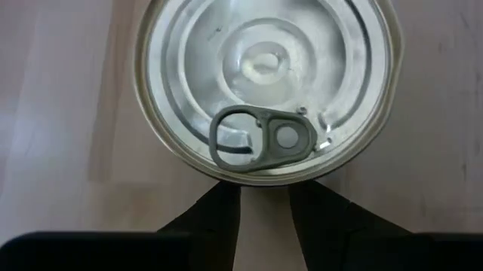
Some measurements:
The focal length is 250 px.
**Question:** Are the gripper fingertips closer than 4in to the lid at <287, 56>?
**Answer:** Yes.

